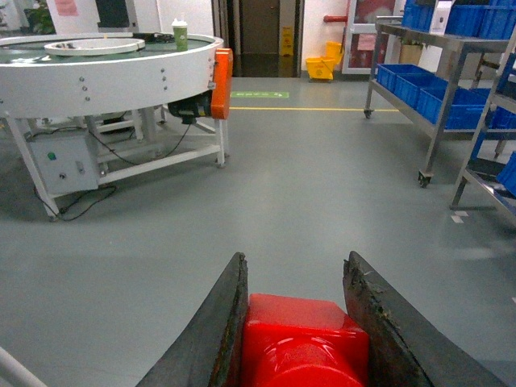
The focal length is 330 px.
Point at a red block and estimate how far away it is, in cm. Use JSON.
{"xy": [301, 343], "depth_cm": 7.4}
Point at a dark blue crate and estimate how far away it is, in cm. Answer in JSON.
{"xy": [498, 23], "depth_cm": 186.9}
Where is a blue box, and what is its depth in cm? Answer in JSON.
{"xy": [466, 18], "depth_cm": 210.3}
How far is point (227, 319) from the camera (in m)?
0.07
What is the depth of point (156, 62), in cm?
163.6
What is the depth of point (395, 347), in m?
0.07
